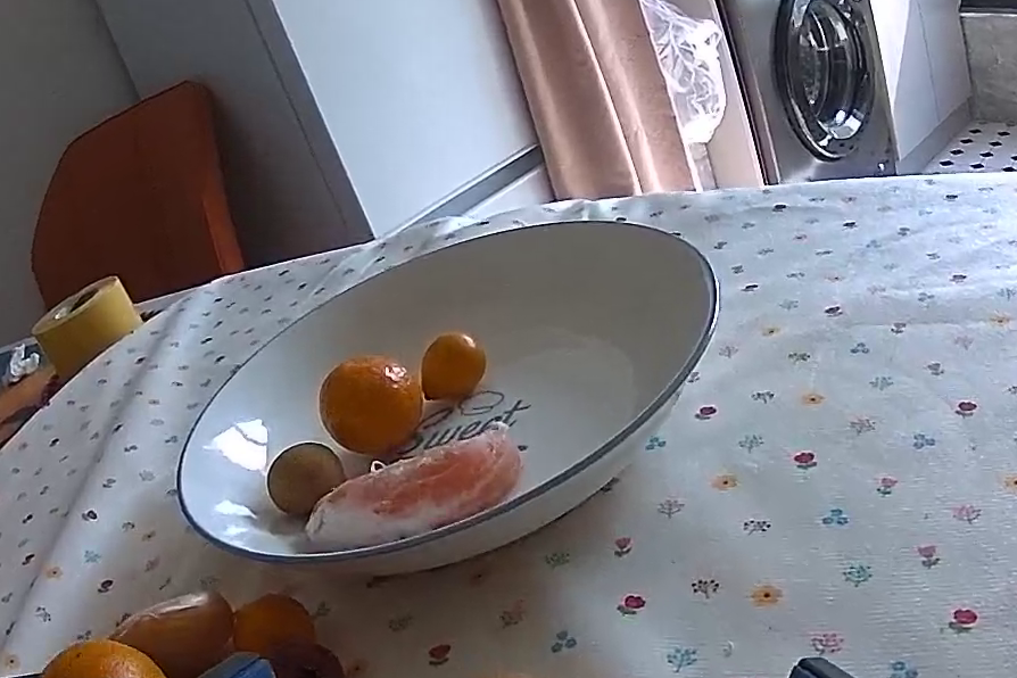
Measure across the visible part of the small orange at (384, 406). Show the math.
Real size ≈ 4.0 cm
Opposite edges: (319, 406), (423, 406)
Apparent size = 423 - 319 = 104 px
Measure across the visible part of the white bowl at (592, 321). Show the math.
Real size ≈ 19.4 cm
Opposite edges: (189, 518), (716, 290)
Apparent size = √((716 - 189)² + (518 - 290)²) = 574 px
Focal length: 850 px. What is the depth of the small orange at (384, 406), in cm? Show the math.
Distance from the camera = focal length · real size / apparent size = 850 · 4.0 / 104 = 32.7 cm
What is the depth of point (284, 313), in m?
0.510
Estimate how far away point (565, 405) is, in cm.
30.9
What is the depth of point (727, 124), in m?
1.480
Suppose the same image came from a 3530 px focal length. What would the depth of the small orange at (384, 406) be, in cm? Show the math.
Distance from the camera = focal length · real size / apparent size = 3530 · 4.0 / 104 = 135.8 cm
